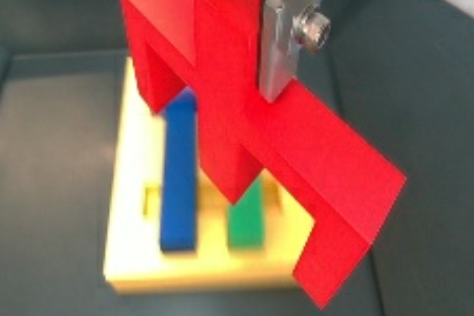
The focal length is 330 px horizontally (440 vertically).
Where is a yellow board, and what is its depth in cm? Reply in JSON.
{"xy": [135, 262], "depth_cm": 34.9}
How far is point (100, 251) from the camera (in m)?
0.407
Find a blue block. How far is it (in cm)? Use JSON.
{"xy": [178, 207], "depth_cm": 34.6}
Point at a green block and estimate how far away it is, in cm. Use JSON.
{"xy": [245, 218], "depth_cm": 33.9}
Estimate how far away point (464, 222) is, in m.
0.327
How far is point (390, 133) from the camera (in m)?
0.412
